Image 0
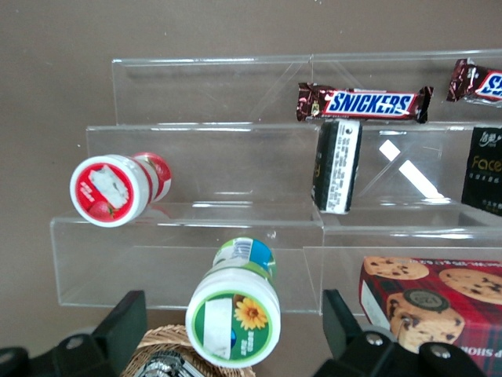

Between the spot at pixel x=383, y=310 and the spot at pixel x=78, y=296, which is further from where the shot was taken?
The spot at pixel x=78, y=296.
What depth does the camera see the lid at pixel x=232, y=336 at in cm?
17.0 cm.
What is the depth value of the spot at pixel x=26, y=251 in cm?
42.4 cm.
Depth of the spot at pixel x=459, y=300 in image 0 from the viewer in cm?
18.1 cm.
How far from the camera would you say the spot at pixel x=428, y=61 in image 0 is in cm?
35.8 cm.
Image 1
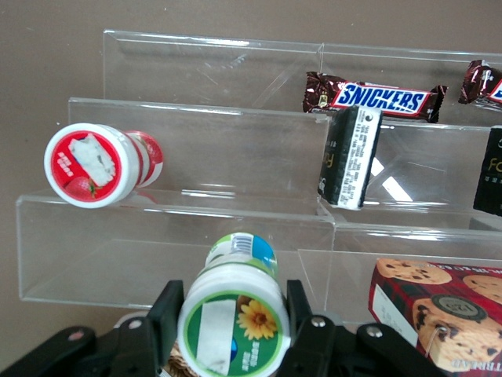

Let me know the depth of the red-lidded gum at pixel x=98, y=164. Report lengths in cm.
19.0 cm.
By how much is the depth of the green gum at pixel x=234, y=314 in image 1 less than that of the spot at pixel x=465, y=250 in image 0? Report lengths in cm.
10.1 cm.
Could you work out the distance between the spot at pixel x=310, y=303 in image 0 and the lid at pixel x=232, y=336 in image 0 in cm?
10.7 cm.
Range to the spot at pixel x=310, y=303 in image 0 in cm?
25.8 cm.
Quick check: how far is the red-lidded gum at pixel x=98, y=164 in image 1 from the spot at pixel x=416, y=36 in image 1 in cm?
36.0 cm.
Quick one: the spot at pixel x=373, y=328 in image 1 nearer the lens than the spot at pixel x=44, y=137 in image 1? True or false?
True.
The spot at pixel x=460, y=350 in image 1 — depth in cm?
14.0 cm.
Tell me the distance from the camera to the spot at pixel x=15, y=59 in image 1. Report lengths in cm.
34.5 cm.
